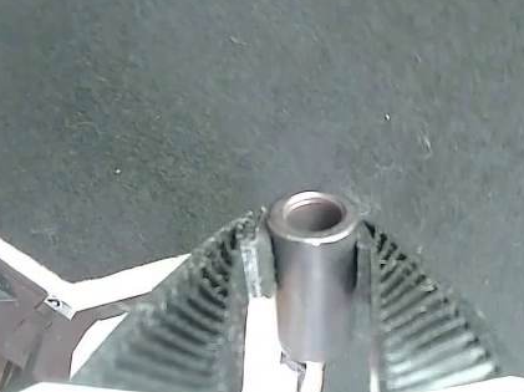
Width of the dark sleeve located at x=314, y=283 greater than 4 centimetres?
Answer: No.
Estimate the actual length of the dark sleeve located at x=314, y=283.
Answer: 4.1 centimetres.
